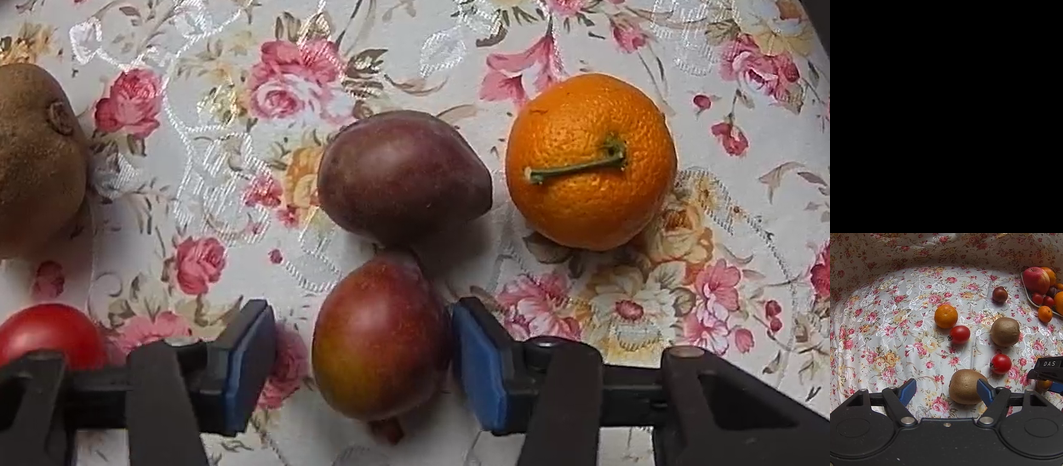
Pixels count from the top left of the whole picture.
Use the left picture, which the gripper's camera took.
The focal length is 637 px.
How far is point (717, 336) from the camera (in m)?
0.153
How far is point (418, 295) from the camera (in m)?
0.128
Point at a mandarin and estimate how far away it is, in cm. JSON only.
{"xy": [590, 162], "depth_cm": 13.5}
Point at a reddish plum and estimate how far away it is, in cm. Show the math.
Position in the image: (381, 338)
Endpoints: (324, 399), (434, 291)
Span in pixels = sqrt((434 - 324)^2 + (399 - 291)^2) = 154 px
True span ≈ 3.2 cm
Depth = focal length * true span / span in pixels = 637 * 3.2 / 154 = 13.2 cm
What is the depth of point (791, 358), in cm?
14.9
